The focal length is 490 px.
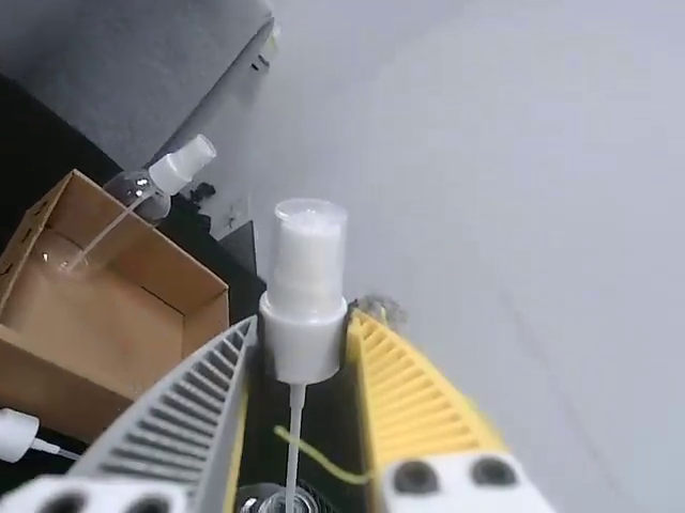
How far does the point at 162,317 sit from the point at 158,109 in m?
0.302

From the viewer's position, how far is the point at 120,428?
83mm

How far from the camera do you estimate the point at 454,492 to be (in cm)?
7.3

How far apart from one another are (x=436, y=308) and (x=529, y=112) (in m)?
0.447

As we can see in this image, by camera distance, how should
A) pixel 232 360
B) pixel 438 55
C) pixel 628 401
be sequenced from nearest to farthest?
pixel 232 360, pixel 628 401, pixel 438 55

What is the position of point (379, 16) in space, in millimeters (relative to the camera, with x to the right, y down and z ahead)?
(135, -647, 1350)

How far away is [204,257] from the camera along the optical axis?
55.8 centimetres

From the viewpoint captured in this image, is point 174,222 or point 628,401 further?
point 628,401

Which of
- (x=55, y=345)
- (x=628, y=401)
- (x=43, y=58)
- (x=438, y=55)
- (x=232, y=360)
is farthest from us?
(x=438, y=55)

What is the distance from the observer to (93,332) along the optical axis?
361mm

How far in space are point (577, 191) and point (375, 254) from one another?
1.467 ft

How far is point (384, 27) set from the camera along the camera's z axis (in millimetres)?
1330

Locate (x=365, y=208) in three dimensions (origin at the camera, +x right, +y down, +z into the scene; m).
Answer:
(0.087, -0.104, 1.212)

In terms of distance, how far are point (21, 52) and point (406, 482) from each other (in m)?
0.591

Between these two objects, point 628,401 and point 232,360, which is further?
point 628,401

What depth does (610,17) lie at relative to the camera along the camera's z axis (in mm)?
951

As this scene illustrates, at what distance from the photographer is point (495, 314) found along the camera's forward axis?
94.6 centimetres

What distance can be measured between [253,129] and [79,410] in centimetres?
137.3

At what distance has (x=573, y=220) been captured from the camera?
89.4 centimetres

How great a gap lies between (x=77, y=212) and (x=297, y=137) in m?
1.134

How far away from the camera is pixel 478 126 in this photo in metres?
1.072

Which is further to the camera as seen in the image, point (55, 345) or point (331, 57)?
point (331, 57)

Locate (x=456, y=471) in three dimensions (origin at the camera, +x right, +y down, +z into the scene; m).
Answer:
(0.020, 0.035, 0.076)
